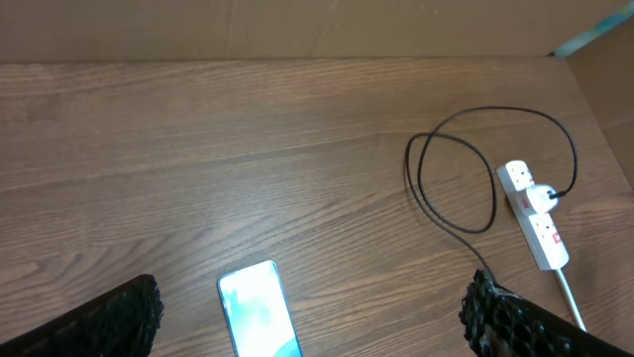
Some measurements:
[INFO] fingertip approach distance the phone: 23.7cm
[INFO] L/R of the phone w.r.t. gripper: Left
